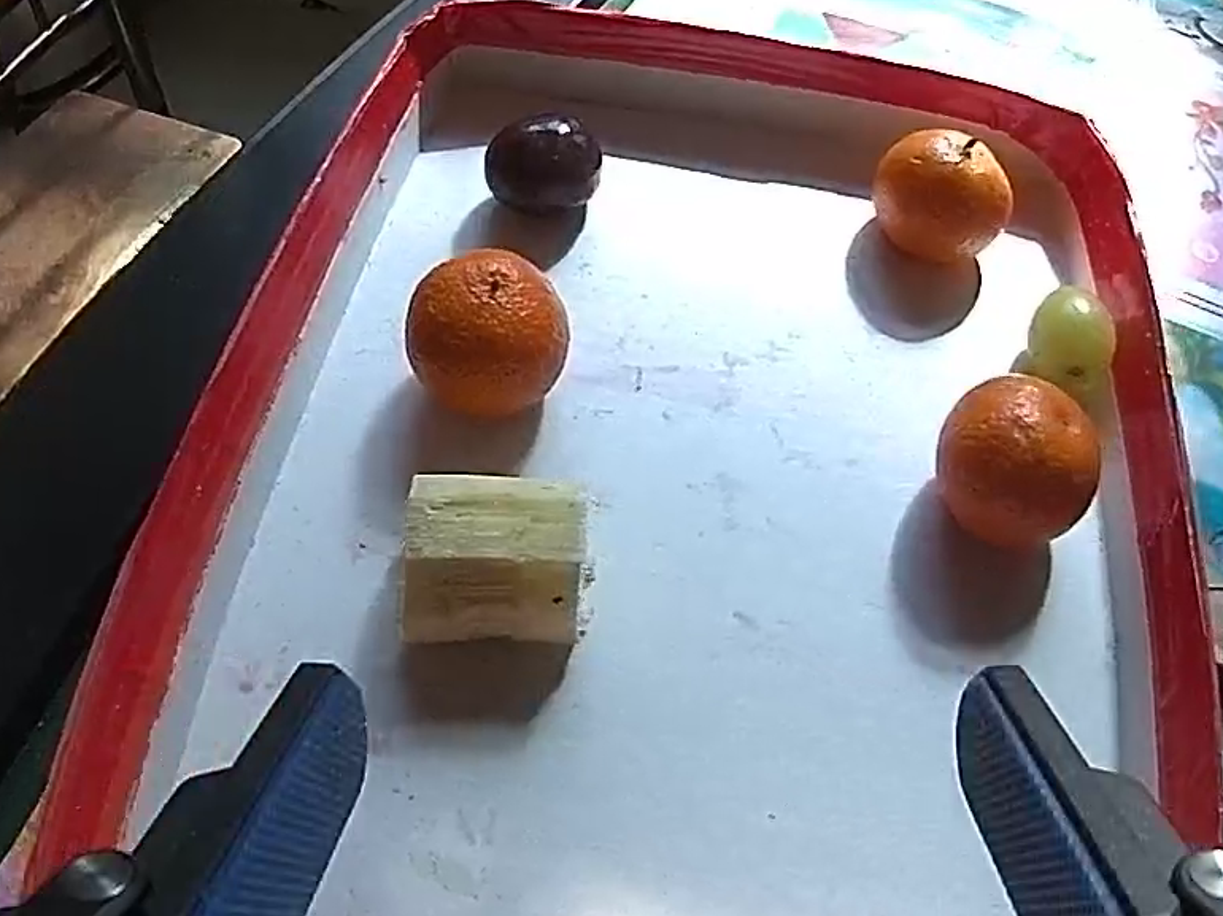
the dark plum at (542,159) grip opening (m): 0.03
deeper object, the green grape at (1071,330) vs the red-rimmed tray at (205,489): green grape
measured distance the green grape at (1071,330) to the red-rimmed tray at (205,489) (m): 0.20
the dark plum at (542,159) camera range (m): 0.24
